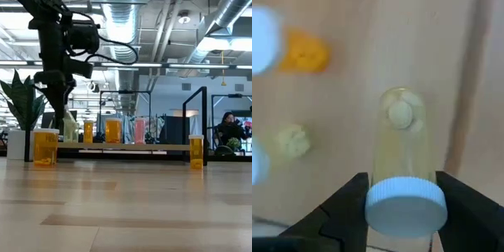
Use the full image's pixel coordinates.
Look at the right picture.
depth of the shelf @ (x=355, y=84) (cm) = 16.9
direct distance point (x=390, y=230)–the shelf @ (x=355, y=84) (cm) = 10.4
depth reading for point (x=390, y=230) (cm) = 8.6
depth offset point (x=316, y=5) relative to point (x=453, y=221) (cm) = 8.6
point (x=329, y=32) camera distance (cm) = 16.8
